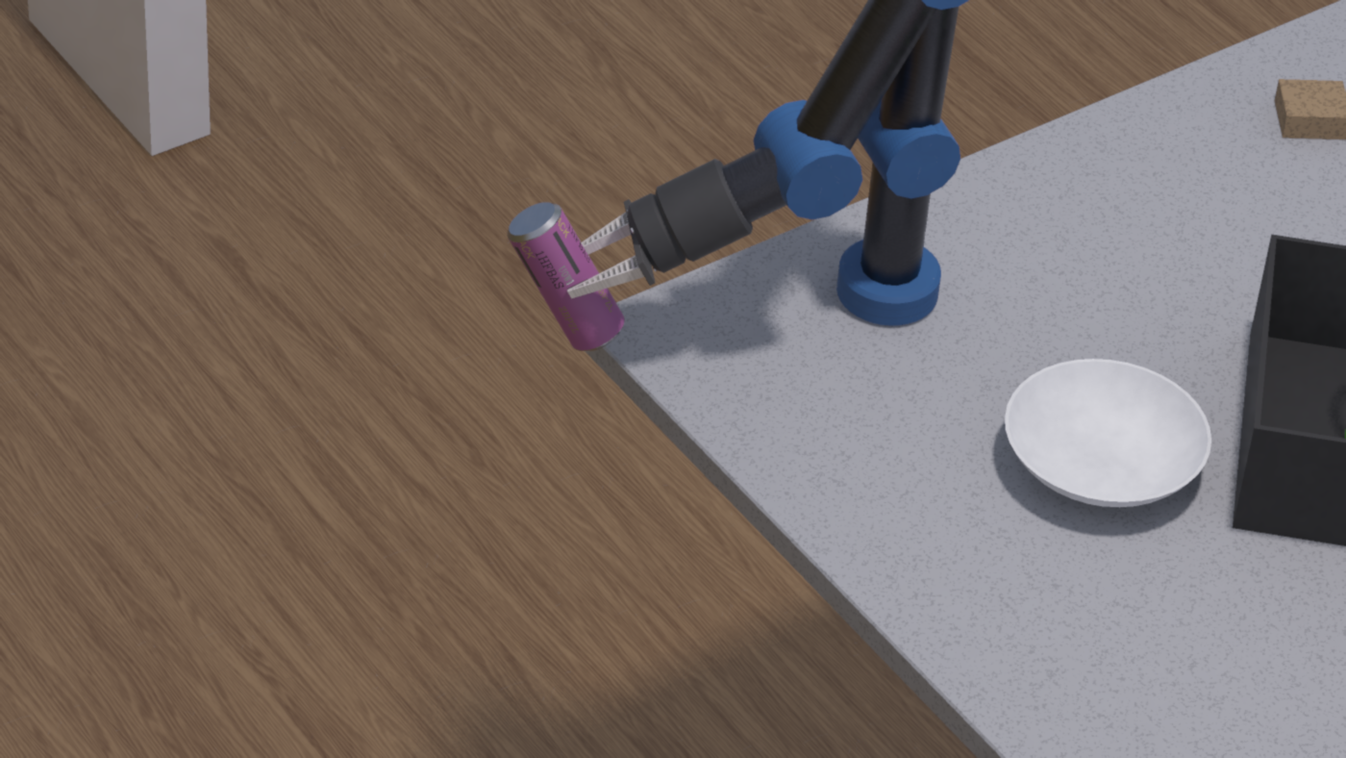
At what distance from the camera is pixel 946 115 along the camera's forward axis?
5262mm

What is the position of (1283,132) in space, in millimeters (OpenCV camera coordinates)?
(595, -240, 3749)

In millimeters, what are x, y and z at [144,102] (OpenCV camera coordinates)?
(-693, -363, 5051)

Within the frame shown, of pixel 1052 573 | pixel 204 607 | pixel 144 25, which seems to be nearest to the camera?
pixel 1052 573

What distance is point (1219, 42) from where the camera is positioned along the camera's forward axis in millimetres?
5417

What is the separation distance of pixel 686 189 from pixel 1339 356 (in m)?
0.640

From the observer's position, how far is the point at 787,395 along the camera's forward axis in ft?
11.298

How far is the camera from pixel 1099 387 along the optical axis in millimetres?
3442

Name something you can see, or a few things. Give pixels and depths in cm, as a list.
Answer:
- box (1311, 109): 374.4 cm

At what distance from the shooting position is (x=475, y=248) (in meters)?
5.003

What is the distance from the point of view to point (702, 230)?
333.9cm

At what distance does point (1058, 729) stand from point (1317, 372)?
52.2 centimetres

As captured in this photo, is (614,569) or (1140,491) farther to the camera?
(614,569)

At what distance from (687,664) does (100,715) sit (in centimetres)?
67.8

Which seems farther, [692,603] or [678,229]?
[692,603]

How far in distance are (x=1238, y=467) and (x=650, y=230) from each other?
0.560 meters

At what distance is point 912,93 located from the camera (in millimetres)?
3358

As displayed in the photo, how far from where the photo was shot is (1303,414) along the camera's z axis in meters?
3.460
